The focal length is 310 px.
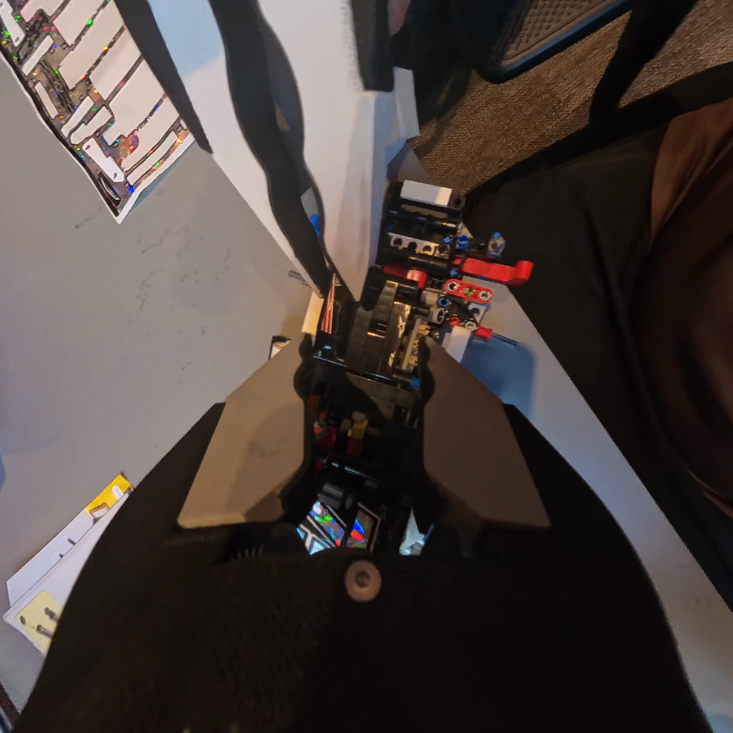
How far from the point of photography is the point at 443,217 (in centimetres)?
14.9

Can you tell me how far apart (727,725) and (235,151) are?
374 mm

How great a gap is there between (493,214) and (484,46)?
119mm

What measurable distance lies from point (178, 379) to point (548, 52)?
30.0cm

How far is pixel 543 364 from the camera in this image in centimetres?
17.4

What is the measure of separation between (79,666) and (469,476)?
73 millimetres

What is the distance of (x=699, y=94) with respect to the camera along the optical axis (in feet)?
1.01

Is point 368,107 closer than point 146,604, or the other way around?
point 146,604

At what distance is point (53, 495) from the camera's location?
0.26m

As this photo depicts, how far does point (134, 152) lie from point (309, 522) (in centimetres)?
26.4

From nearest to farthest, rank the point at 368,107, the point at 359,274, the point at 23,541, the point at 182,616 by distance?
the point at 182,616
the point at 368,107
the point at 359,274
the point at 23,541

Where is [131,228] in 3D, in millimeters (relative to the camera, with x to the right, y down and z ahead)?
(-168, -99, 220)

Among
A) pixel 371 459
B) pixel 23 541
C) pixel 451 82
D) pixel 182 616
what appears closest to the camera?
pixel 182 616

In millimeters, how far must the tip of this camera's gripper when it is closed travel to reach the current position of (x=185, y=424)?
165

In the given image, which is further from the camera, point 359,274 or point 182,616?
point 359,274

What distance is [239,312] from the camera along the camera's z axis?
0.21 meters

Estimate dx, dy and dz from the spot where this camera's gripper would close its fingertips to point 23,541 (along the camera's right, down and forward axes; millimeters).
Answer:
(-307, 172, 123)

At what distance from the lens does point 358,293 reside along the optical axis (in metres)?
0.12

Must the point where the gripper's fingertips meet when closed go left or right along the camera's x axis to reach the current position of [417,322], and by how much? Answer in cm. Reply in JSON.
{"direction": "right", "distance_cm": 2.4}

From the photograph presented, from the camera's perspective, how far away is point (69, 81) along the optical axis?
0.21 metres

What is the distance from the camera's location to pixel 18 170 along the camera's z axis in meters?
0.23

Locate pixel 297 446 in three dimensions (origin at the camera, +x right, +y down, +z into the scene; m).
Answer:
(-0.017, 0.020, 0.078)

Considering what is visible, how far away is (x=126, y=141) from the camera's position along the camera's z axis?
211 millimetres

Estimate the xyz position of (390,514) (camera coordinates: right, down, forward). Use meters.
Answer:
(0.010, 0.064, 0.133)

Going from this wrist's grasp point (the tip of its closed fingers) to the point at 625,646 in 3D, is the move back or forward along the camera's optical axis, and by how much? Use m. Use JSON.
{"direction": "back", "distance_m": 0.106}
